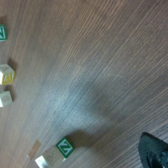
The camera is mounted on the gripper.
Check whether the tower located at [58, 152] lies right of the TCP. Return a boolean.
Answer:
false
Along the line the hand is pointing, how far ahead of the fingertips does the tower located at [58, 152] lie?
Answer:
approx. 11.4 cm
The tower located at [58, 152] - up or down from the gripper axis in the wrist image?
Answer:
down
